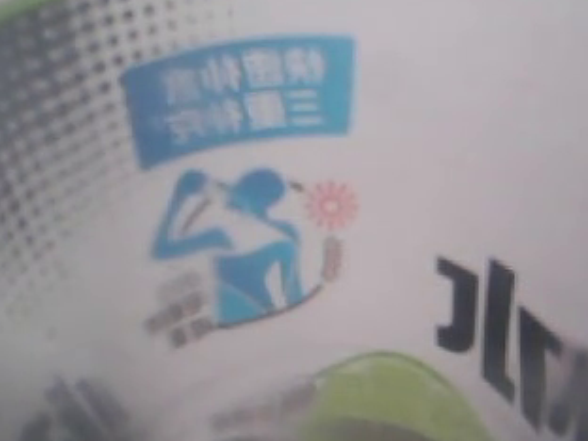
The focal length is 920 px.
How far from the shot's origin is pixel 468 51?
30.9cm

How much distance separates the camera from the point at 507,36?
312 mm

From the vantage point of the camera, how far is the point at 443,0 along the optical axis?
324 millimetres

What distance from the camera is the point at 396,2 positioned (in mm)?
323
